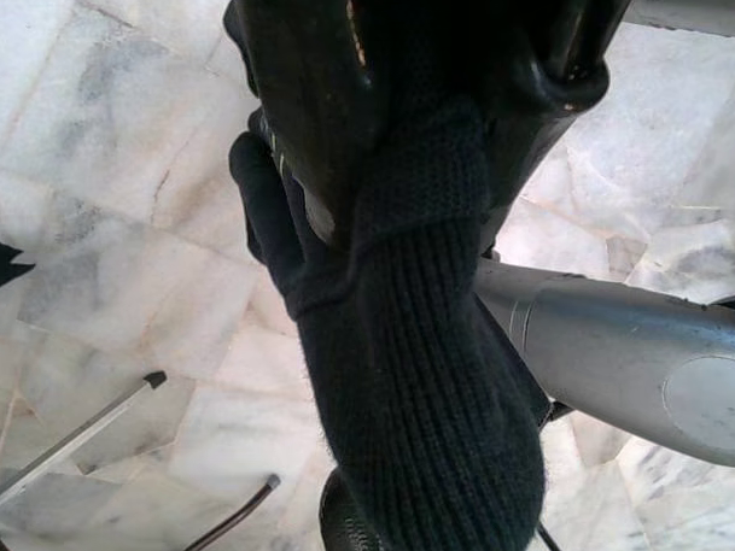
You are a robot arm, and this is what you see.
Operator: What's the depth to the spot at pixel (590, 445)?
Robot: 1189 millimetres
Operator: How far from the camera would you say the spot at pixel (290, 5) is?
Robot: 70 millimetres
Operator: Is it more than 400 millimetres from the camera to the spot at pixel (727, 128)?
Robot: yes
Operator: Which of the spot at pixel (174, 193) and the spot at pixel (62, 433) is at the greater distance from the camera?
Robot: the spot at pixel (62, 433)
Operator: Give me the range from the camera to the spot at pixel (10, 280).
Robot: 827 millimetres
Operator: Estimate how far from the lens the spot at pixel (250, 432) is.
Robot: 1056 millimetres
